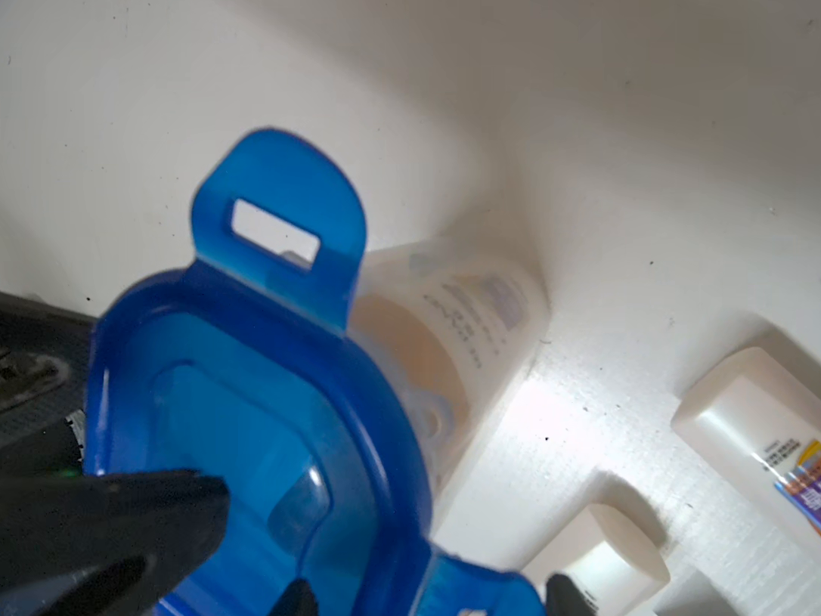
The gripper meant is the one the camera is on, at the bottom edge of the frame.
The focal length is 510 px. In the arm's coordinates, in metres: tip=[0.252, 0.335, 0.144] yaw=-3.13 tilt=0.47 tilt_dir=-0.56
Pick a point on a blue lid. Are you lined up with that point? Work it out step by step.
Blue lid: pixel (190, 407)
Spot straight below the gripper: (424, 606)
Error right in the picture ≈ -0.048 m
Error up in the picture ≈ 0.032 m
Picture right, in the arm's axes = (cos(yaw), sin(yaw)) = (cos(-3.13), sin(-3.13)) = (-1.000, -0.012)
Picture up, in the arm's axes = (-sin(yaw), cos(yaw)) = (0.012, -1.000)
Move = error right * picture right + error up * picture up = -0.048 * (-1.000, -0.012) + 0.032 * (0.012, -1.000) = (0.048, -0.031) m
New position = tip + move = (0.252, 0.335) + (0.048, -0.031) = (0.300, 0.304) m
Length of the move = sqrt(0.048^2 + (-0.031)^2) = 0.057 m
Lined up (within 0.02 m)? 0.057 >= 0.02, so no
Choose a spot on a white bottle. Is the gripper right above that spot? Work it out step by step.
White bottle: pixel (602, 552)
Spot straight below the gripper: (424, 606)
Error right in the picture ≈ 0.026 m
Error up in the picture ≈ -0.057 m (as if seen from straight overhead; perspective puts the point's pixel above the landing spot)
Picture right, in the arm's axes = (cos(yaw), sin(yaw)) = (cos(-3.13), sin(-3.13)) = (-1.000, -0.012)
Picture up, in the arm's axes = (-sin(yaw), cos(yaw)) = (0.012, -1.000)
Move = error right * picture right + error up * picture up = 0.026 * (-1.000, -0.012) + (-0.057) * (0.012, -1.000) = (-0.027, 0.057) m
New position = tip + move = (0.252, 0.335) + (-0.027, 0.057) = (0.225, 0.392) m
Length of the move = sqrt((-0.027)^2 + 0.057^2) = 0.063 m
Lined up (within 0.02 m)? 0.063 >= 0.02, so no
